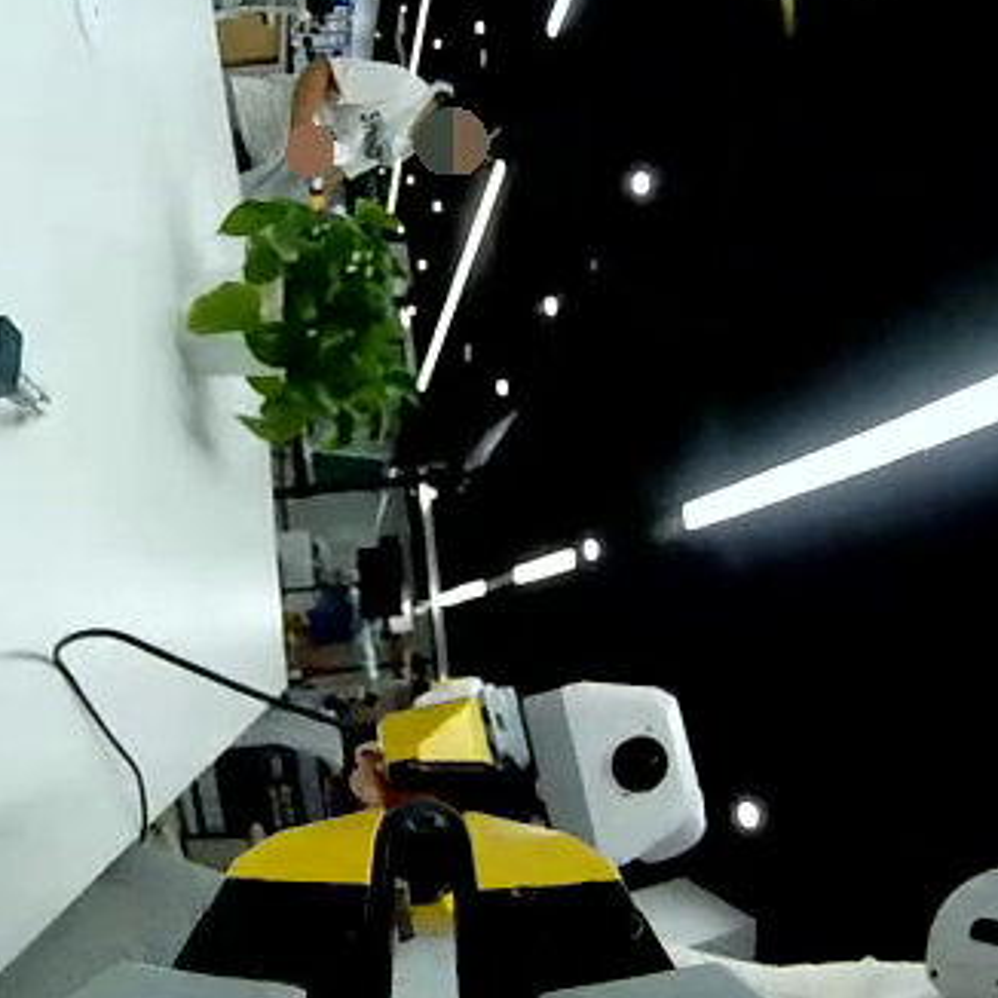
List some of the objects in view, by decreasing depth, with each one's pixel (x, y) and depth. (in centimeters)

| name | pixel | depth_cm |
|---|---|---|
| cardboard box | [246, 38] | 357.1 |
| green potted plant | [313, 301] | 72.1 |

